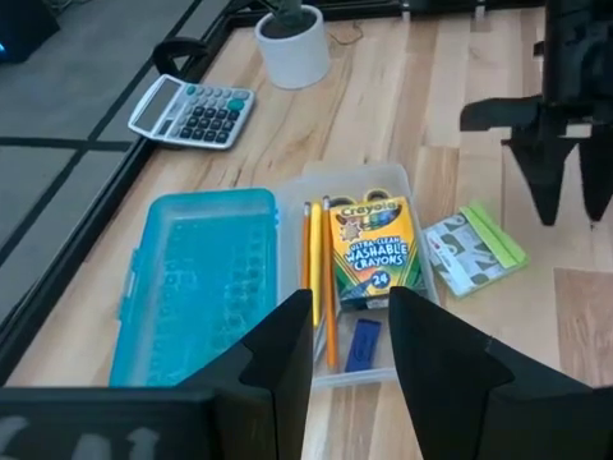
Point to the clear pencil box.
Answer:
[399,180]

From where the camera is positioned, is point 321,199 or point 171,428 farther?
point 321,199

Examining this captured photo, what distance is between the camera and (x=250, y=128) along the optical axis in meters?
0.573

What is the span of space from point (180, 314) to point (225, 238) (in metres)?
0.097

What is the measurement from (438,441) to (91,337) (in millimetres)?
425

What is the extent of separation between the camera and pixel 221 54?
28.08 inches

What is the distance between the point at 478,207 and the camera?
0.407 metres

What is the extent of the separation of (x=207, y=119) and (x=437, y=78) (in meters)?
0.318

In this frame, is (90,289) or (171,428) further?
(90,289)

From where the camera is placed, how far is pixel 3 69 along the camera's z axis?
3.254 metres

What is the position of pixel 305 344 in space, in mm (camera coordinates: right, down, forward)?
(0, 23, 83)

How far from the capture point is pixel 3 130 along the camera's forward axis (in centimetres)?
267.9

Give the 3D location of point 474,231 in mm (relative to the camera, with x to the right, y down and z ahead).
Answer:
(157, 2, 385)

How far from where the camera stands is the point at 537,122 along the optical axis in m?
0.299

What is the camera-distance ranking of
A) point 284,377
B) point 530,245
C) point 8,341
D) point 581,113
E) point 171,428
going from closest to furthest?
point 171,428, point 284,377, point 581,113, point 530,245, point 8,341

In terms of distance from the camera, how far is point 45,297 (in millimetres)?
449

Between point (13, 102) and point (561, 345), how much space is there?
3541 mm

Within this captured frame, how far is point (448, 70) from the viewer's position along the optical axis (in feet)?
1.837
